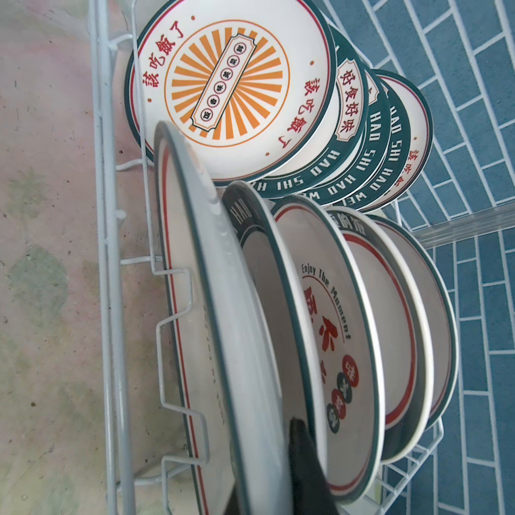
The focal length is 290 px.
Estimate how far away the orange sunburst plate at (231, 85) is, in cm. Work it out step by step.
Real size ≈ 17.0 cm
Opposite edges: (125, 92), (330, 92)
Size in the image = 330 - 125 = 205 px
Distance = focal length * real size / size in the image = 290 * 17.0 / 205 = 24.0 cm
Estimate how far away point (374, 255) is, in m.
0.206
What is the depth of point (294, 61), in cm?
24.7
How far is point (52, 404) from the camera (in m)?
0.190
